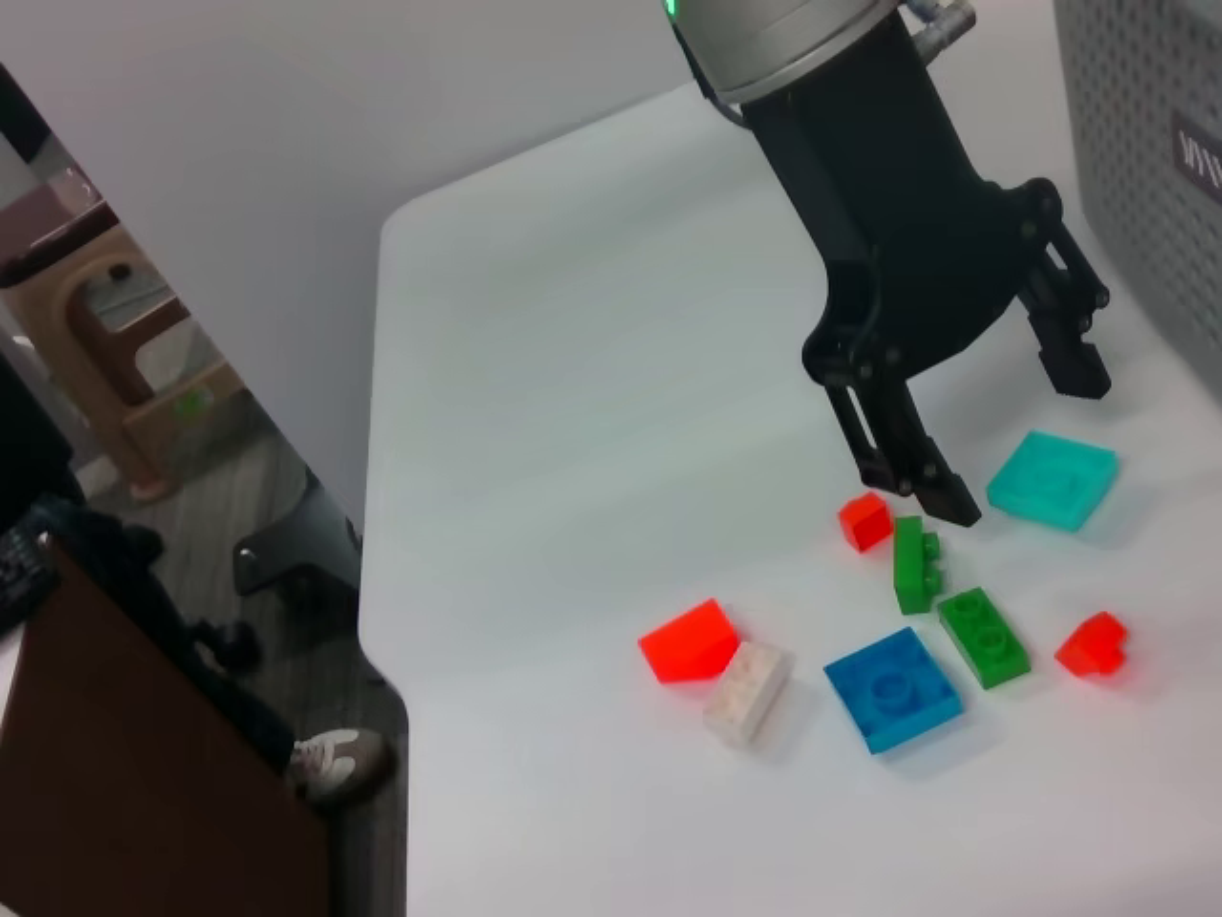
What does the teal block measure across? Round it. Tell me briefly. -> Looks like 3 cm.
